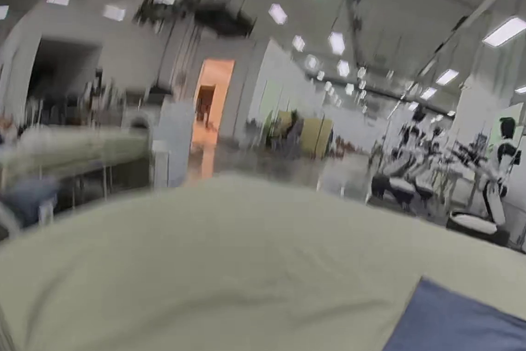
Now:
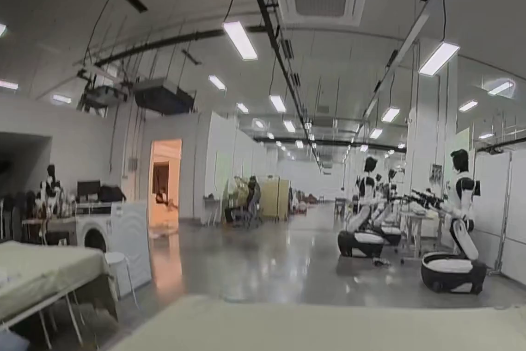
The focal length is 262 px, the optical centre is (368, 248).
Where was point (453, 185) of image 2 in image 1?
[495, 148]
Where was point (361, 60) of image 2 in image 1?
[428, 19]
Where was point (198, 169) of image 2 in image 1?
[246, 94]
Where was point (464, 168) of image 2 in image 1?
[509, 135]
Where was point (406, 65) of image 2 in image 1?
[472, 32]
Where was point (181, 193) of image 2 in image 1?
[224, 114]
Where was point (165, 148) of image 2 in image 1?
[215, 69]
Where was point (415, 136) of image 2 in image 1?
[467, 102]
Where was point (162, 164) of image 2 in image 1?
[208, 87]
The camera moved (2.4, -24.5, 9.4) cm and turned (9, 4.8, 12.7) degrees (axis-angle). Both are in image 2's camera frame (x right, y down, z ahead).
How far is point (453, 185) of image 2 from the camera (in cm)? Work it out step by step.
Match in image 1: (495, 148)
Lens distortion: too large to triangulate
Depth ≈ 271.7 cm
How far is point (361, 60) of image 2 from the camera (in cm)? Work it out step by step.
Match in image 1: (428, 19)
Lens distortion: too large to triangulate
Depth ≈ 620.8 cm
